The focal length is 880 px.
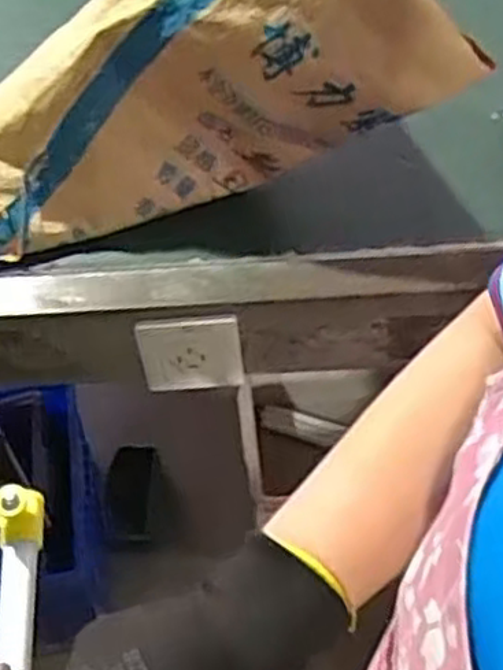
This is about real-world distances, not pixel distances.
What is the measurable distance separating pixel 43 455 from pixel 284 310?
769 millimetres

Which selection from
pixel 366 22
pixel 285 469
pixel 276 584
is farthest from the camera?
pixel 285 469

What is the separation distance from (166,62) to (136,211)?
0.460ft

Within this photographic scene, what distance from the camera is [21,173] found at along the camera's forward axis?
800 millimetres

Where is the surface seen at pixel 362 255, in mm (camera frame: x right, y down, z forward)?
(98, -70, 785)

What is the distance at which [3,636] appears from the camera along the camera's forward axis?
1.381ft

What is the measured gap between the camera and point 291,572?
0.371 meters

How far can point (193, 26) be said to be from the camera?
0.730 meters

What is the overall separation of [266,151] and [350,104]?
10.1 centimetres

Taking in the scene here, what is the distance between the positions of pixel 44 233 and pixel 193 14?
0.235 m

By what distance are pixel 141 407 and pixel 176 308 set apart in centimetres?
95.9

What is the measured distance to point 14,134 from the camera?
2.597 ft

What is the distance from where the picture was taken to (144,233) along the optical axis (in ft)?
2.703

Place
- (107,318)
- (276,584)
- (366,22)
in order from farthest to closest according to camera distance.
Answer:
1. (107,318)
2. (366,22)
3. (276,584)

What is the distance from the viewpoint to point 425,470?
38.9 centimetres

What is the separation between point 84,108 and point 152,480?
1091 millimetres

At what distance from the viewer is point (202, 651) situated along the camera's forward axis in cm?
35.5

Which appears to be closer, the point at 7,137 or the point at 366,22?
the point at 366,22

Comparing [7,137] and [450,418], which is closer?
[450,418]

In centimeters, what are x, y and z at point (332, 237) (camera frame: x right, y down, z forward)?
(8.0, -9.7, 88.6)

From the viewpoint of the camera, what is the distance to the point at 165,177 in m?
0.813

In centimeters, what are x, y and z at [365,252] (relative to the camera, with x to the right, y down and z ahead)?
(10.0, -7.3, 78.8)
